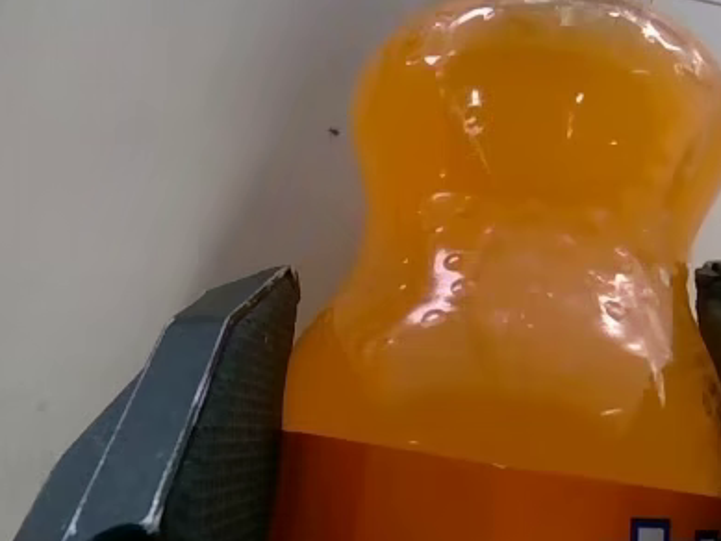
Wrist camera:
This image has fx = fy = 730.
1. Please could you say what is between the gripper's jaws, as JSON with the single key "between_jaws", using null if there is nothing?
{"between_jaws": "bottle of orange liquid"}
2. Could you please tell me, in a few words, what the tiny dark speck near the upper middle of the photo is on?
A pale, whitish surface
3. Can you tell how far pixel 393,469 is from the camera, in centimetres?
7.6 cm.
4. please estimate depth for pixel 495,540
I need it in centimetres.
7.2 cm.
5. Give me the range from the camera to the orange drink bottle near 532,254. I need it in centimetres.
8.2 cm.
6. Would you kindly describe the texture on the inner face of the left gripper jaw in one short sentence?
It has a fine, grid-like texture.
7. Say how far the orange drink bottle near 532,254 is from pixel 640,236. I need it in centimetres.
1.5 cm.
